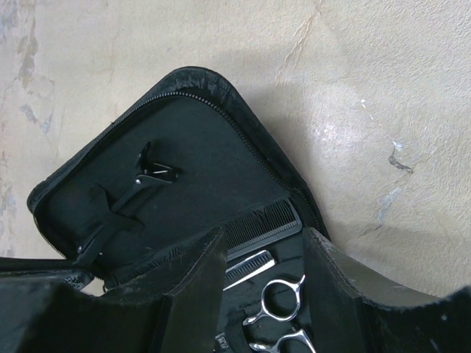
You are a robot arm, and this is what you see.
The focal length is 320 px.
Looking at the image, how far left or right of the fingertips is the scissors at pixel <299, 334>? right: 2.0 cm
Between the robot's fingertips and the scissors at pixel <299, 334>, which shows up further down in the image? the scissors at pixel <299, 334>
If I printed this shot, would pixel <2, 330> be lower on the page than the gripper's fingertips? yes
